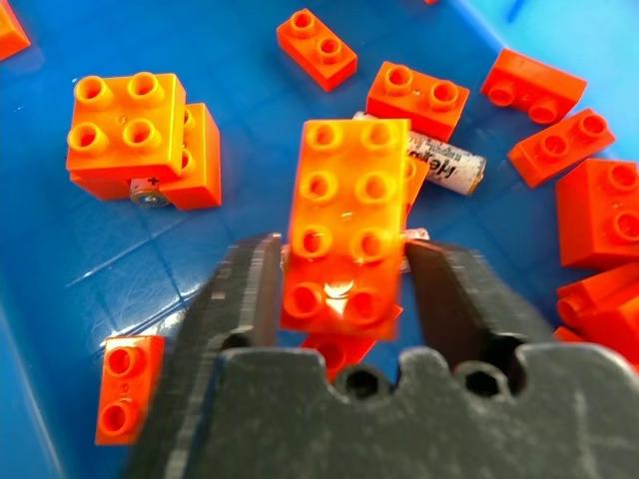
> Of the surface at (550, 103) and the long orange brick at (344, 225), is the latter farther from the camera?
no
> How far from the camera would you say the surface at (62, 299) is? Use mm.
132 millimetres
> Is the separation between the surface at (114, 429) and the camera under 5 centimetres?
no
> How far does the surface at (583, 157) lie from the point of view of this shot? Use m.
0.130 metres
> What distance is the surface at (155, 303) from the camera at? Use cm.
13.2 centimetres
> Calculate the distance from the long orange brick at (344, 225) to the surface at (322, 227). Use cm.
0.6 centimetres
